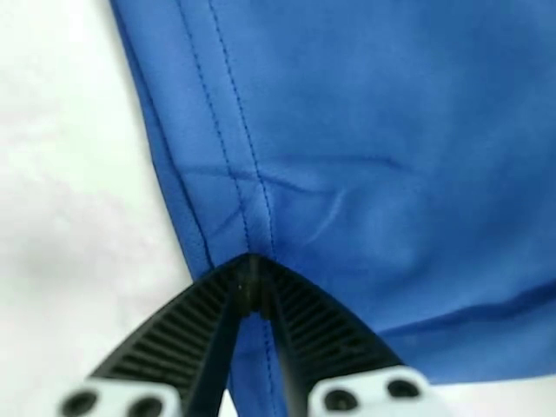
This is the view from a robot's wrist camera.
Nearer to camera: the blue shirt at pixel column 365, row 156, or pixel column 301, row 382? Pixel column 301, row 382
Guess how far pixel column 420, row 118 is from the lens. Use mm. 112 millimeters
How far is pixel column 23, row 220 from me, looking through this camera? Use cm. 12.4 centimeters
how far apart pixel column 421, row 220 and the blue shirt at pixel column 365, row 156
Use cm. 2.6 centimeters
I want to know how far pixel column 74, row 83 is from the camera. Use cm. 11.2 centimeters
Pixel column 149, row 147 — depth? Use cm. 11.6 centimeters
